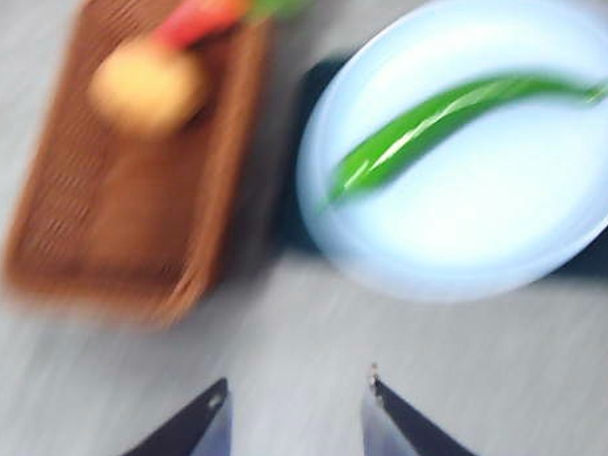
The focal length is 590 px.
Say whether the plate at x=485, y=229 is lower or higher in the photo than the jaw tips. higher
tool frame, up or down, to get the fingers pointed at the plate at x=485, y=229 down
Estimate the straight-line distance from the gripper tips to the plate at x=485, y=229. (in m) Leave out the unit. 0.252
